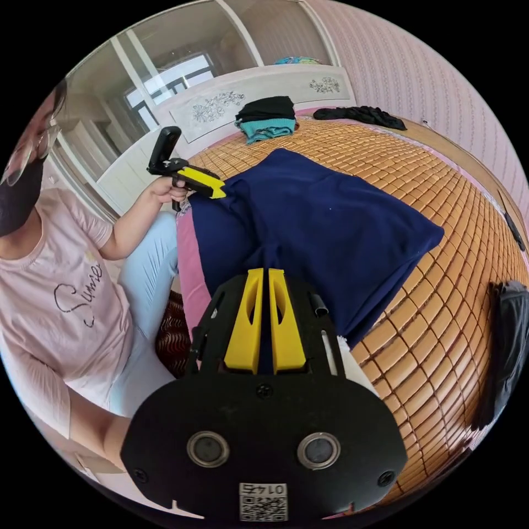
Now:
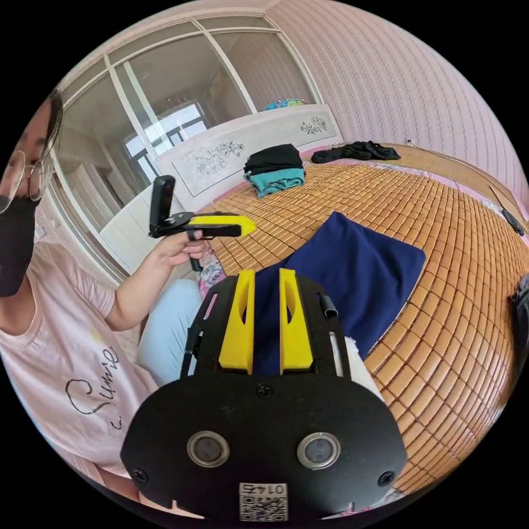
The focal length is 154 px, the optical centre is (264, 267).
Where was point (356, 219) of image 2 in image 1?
[326, 165]
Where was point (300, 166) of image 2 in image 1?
[292, 117]
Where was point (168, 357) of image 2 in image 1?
[142, 275]
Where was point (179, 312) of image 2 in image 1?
[156, 238]
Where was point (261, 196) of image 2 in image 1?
[249, 142]
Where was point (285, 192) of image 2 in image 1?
[272, 140]
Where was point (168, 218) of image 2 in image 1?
moved
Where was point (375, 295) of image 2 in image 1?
[308, 219]
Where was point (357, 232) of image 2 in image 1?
[316, 172]
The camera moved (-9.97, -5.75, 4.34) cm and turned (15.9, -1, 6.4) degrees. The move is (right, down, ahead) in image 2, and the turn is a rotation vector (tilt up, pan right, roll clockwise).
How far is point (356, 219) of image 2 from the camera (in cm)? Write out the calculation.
Same point in image 1: (326, 165)
Lens distortion: too large to triangulate
Depth ~ 34.8 cm
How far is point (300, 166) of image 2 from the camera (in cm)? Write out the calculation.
Same point in image 1: (292, 117)
Lens distortion: too large to triangulate
Depth ~ 62.5 cm
